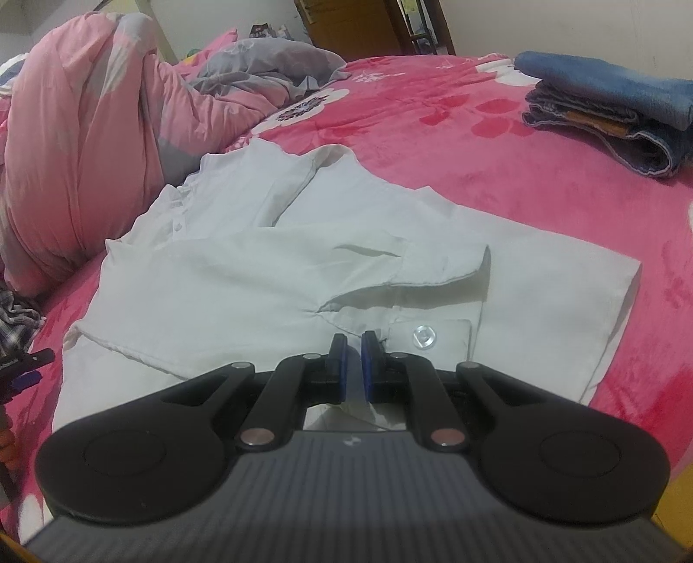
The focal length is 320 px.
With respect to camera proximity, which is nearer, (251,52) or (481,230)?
(481,230)

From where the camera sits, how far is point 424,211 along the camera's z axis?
0.199 m

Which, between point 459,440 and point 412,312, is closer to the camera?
point 459,440

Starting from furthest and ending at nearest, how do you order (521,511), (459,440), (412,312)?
(412,312) → (459,440) → (521,511)

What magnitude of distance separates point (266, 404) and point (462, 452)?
1.78 inches

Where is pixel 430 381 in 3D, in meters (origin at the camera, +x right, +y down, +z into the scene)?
(0.021, 0.027, 0.082)

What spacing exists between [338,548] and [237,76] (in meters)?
0.782

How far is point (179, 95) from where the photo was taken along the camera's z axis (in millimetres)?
516

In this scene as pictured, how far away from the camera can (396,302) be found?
15.2 centimetres

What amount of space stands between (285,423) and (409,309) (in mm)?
95

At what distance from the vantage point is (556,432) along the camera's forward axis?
53mm

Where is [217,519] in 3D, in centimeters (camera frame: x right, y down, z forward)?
(-2.1, 3.7, 3.6)

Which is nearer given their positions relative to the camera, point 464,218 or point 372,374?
point 372,374

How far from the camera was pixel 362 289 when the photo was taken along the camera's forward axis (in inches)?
6.31

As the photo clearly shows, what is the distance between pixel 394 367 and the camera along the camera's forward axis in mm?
97

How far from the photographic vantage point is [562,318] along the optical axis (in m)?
0.117

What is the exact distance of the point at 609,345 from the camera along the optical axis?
0.105 meters

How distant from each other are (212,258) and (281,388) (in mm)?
179

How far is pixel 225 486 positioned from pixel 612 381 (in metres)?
0.140

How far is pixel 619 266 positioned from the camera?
4.56 inches

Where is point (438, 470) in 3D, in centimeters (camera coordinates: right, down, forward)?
(1.5, 3.4, 4.9)

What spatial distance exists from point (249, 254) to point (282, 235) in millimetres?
27

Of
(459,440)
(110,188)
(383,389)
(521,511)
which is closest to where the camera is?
(521,511)
